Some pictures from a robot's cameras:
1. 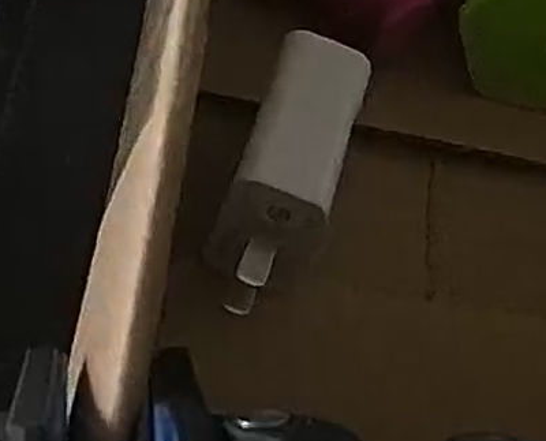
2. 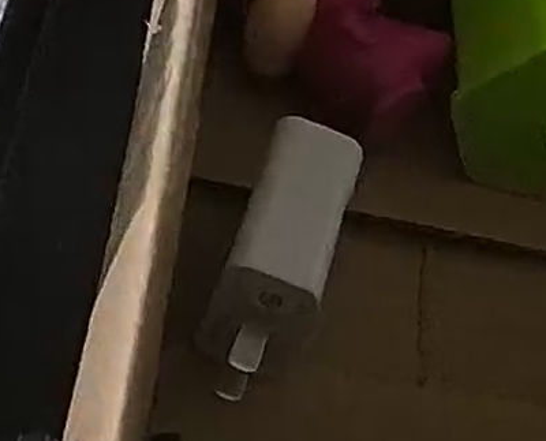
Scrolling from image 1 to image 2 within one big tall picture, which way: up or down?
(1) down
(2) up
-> 2
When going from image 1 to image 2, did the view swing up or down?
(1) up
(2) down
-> 1
